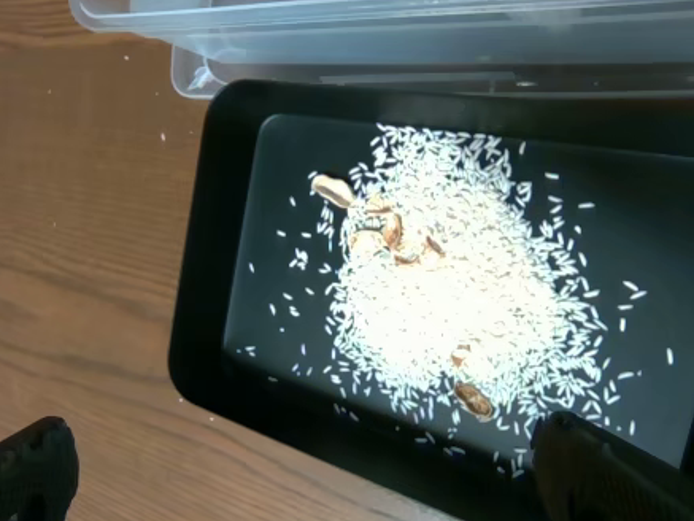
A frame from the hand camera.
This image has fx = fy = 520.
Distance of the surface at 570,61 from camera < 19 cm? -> no
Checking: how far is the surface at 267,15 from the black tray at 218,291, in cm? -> 16.7
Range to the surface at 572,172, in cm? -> 25.1
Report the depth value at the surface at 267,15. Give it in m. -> 0.220
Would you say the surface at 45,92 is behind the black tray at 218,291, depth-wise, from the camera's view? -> yes
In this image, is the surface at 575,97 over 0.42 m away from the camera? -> no
